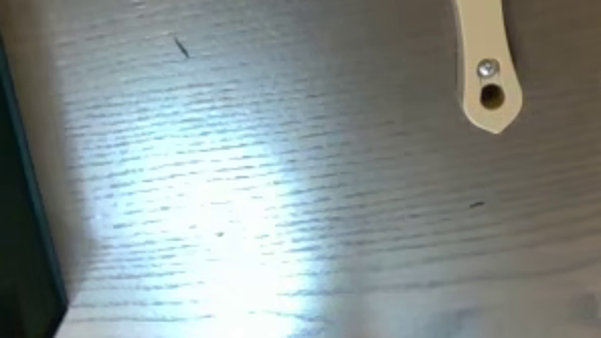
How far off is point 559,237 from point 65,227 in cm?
23.3

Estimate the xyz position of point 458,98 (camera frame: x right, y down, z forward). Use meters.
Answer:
(0.069, -0.031, 0.281)

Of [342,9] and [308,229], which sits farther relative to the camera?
[308,229]

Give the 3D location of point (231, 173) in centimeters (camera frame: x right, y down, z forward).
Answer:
(-3.1, 0.1, 30.1)

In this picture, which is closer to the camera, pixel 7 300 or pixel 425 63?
pixel 7 300

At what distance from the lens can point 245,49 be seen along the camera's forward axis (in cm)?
27.4

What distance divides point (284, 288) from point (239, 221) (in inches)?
1.67

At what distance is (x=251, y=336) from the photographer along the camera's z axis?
0.342 meters

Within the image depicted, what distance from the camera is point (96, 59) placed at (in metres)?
0.278

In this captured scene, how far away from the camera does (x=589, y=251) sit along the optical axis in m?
0.315

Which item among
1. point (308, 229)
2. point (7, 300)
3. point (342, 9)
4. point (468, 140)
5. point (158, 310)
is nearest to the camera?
point (7, 300)

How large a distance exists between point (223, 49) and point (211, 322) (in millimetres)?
142

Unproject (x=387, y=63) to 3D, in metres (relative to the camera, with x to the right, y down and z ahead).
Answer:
(0.037, -0.045, 0.275)

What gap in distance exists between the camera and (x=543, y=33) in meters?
0.267

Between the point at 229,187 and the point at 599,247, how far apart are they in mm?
179

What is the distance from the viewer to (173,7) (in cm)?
26.7

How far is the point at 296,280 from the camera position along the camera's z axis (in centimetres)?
32.6

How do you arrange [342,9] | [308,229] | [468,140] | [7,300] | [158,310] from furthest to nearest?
[158,310] → [308,229] → [468,140] → [342,9] → [7,300]

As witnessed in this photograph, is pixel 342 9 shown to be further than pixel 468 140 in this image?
No

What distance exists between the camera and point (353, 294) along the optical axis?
329 millimetres

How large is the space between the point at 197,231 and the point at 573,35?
19.0 cm

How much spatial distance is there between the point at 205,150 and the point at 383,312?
12.1 cm

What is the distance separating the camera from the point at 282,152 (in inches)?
11.62
